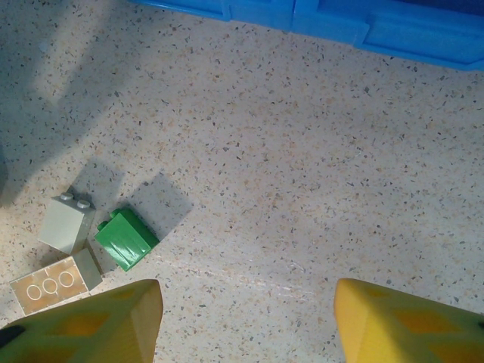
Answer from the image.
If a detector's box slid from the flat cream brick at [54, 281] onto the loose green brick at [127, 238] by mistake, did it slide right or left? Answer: Right.
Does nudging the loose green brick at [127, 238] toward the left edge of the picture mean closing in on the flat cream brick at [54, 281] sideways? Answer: Yes.
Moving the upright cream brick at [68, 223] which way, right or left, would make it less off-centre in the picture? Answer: Right.
